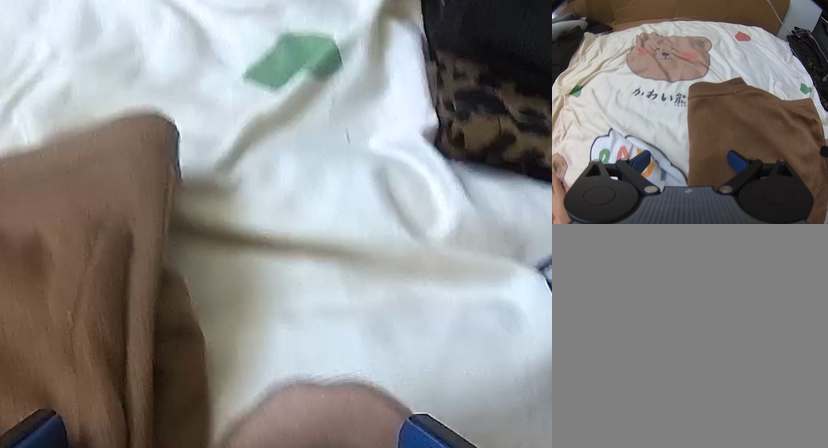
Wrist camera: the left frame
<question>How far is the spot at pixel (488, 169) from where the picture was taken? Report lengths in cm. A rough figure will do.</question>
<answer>24 cm or so.</answer>
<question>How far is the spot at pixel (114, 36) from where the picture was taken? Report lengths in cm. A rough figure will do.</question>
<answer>28 cm or so.</answer>
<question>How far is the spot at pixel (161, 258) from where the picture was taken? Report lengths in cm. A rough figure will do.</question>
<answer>19 cm or so.</answer>
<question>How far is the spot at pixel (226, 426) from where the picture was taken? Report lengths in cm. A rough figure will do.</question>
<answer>18 cm or so.</answer>
